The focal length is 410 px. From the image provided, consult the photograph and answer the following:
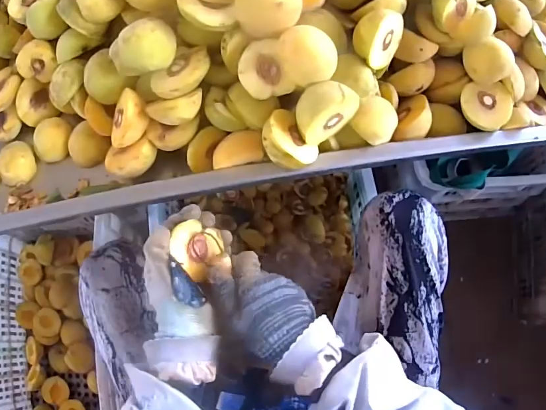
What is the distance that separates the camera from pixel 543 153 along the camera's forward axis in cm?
71.2

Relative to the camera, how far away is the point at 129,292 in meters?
0.472

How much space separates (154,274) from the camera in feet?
1.158

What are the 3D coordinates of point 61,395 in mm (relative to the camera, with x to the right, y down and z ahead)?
(-467, 409, 731)

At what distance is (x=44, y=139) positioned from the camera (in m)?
0.474

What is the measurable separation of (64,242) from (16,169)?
39.7cm

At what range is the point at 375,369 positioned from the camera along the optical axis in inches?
12.98

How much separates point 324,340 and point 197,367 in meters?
0.117

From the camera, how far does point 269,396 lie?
48.4cm

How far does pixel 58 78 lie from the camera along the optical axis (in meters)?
0.434

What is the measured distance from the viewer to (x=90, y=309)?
1.570 ft

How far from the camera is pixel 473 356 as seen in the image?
78.2 centimetres

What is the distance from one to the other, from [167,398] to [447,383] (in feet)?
2.298

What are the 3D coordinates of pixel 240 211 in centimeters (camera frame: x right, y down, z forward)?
(-5.6, 1.1, 71.2)

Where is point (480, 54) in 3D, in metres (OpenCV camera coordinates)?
(0.238, -0.176, 0.403)

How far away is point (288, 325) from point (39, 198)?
36.6 cm

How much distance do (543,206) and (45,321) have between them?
1102 mm
